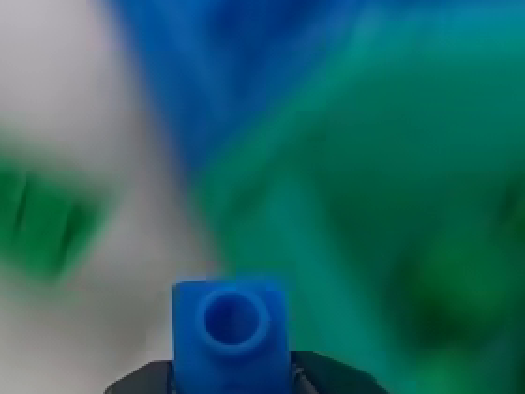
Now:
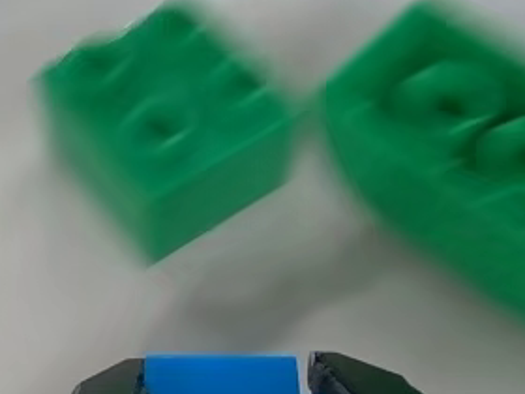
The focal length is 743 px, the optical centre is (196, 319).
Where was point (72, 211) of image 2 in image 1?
out of view
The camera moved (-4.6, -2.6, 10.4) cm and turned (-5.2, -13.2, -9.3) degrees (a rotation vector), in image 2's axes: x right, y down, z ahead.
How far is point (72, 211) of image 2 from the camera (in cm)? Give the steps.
Match in image 1: out of view, so can't triangulate
Estimated depth ~ 13.8 cm
